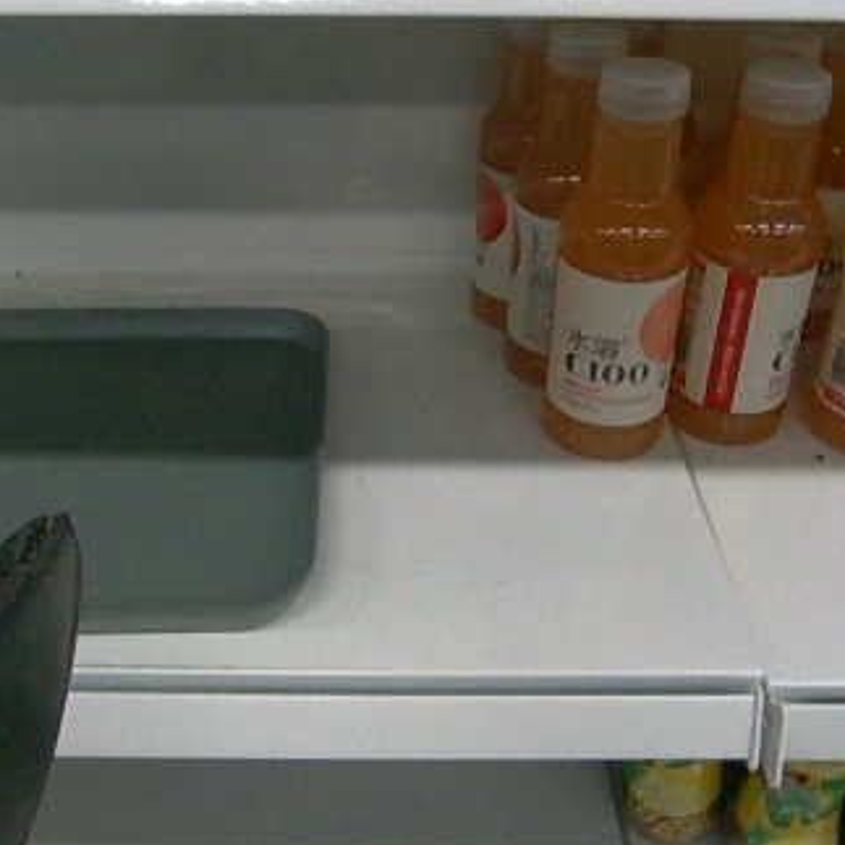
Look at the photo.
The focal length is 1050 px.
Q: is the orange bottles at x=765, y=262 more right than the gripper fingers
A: yes
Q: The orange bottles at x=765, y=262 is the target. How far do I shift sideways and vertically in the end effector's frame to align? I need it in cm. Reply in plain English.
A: Move 16.4 centimetres right and 16.1 centimetres down.
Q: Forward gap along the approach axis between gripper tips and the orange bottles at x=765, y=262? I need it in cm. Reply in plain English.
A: Around 36.7 centimetres forward.
